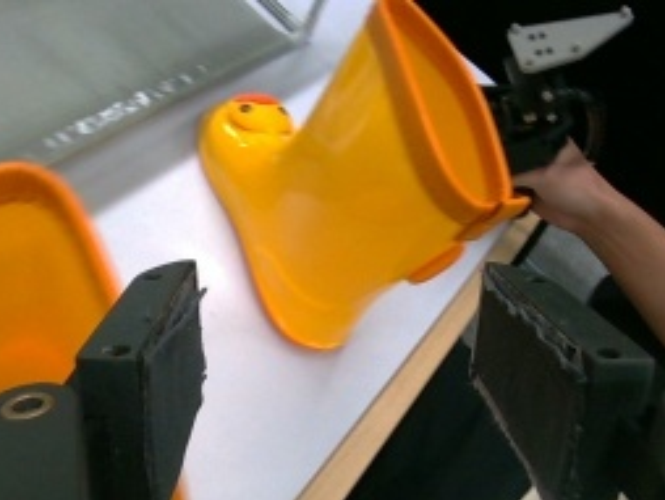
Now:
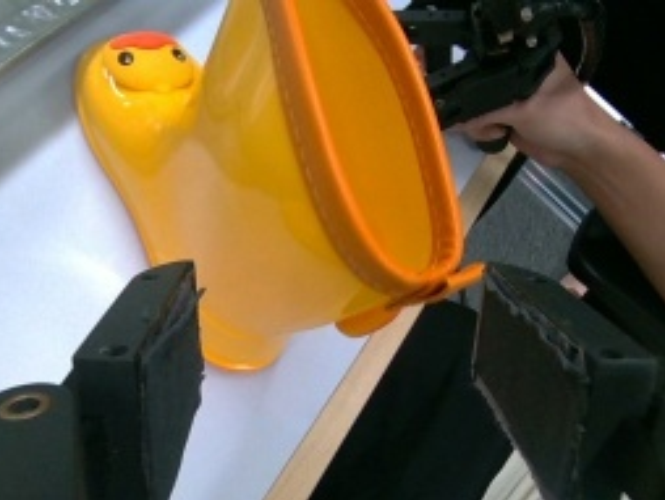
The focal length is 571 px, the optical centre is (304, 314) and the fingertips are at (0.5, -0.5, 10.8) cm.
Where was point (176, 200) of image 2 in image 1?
[274, 209]
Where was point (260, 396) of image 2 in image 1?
[327, 376]
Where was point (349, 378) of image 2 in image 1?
[399, 378]
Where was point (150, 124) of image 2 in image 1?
[258, 155]
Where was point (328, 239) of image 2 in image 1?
[421, 183]
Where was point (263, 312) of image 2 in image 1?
[340, 290]
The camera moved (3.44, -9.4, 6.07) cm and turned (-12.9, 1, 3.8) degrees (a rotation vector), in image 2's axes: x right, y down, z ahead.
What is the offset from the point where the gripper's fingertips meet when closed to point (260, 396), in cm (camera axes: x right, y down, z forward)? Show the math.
Match in image 1: (327, 376)
Lens distortion: small
Corrected for the turn = (327, 376) rotated by (12.9, -1, -3.8) degrees = (317, 246)
Shift in y = 246 - 396 = -150 px
Pixels from centre = 246 - 314 = -68 px
Depth = (focal length * move down - pixels from centre * move ahead) / shift = (571 * (-9.4) - (-68) * 6.07) / (-150) = (-5367.4 - (-412.76)) / (-150) = -4954.64 / (-150) = 33.0 cm
Right of the camera = (x - centre x) * depth / focal length = (260 - 304) * 33.0 / 571 = -2.5 cm
Down from the camera = (y - centre y) * depth / focal length = (396 - 314) * 33.0 / 571 = 4.7 cm
Offset = (right, down, depth) - fingertips = (-2.5, 4.7, 33.0) - (0.5, -0.5, 10.8) = (-3.0, 5.2, 22.2) cm
Would the fingertips close on that exact spot? no
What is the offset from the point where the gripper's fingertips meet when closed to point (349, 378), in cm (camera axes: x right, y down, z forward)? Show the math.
Match in image 1: (399, 378)
Lens distortion: small
Corrected for the turn = (399, 378) rotated by (12.9, -1, -3.8) degrees = (389, 243)
Shift in y = 243 - 378 = -135 px
Pixels from centre = 243 - 314 = -71 px
Depth = (focal length * move down - pixels from centre * move ahead) / shift = (571 * (-9.4) - (-71) * 6.07) / (-135) = (-5367.4 - (-430.97)) / (-135) = -4936.43 / (-135) = 36.6 cm
Right of the camera = (x - centre x) * depth / focal length = (349 - 304) * 36.6 / 571 = 2.9 cm
Down from the camera = (y - centre y) * depth / focal length = (378 - 314) * 36.6 / 571 = 4.1 cm
Offset = (right, down, depth) - fingertips = (2.9, 4.1, 36.6) - (0.5, -0.5, 10.8) = (2.4, 4.6, 25.8) cm
Would the fingertips close on that exact spot? no
